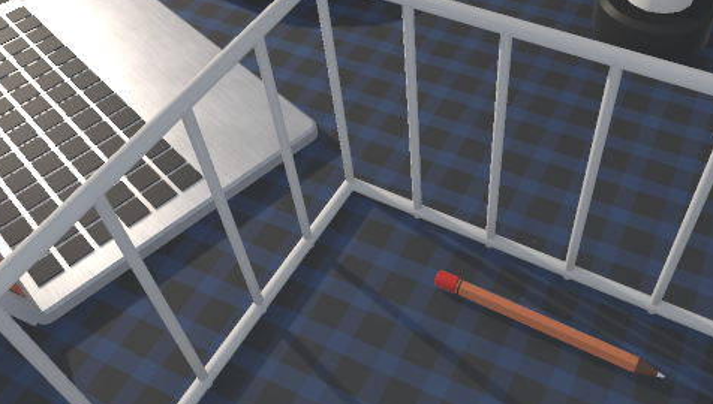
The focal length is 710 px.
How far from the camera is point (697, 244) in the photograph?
0.406 metres

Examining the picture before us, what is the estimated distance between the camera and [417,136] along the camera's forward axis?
1.245 feet

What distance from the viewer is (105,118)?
1.637 ft

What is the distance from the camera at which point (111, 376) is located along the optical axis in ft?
1.291

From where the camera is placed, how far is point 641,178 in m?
0.438

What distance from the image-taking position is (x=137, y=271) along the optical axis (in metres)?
0.295

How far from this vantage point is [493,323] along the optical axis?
38.9 centimetres
